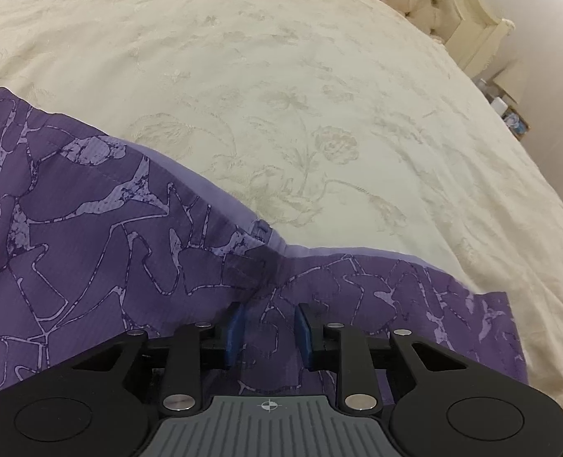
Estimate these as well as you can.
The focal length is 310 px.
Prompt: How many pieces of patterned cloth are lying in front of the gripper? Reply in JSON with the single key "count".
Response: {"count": 1}

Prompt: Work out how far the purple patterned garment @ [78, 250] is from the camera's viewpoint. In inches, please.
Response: about 4 inches

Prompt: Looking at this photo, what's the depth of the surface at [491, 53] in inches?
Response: about 41 inches

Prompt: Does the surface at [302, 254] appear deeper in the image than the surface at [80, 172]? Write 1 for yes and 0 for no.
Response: 1

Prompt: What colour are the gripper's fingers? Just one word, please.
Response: Black

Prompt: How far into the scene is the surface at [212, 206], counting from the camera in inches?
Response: about 6 inches

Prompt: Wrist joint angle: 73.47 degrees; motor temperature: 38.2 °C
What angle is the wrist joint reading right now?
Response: 73.47 degrees

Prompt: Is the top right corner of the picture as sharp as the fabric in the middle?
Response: No, the top right corner looks blurrier than the fabric in the middle.

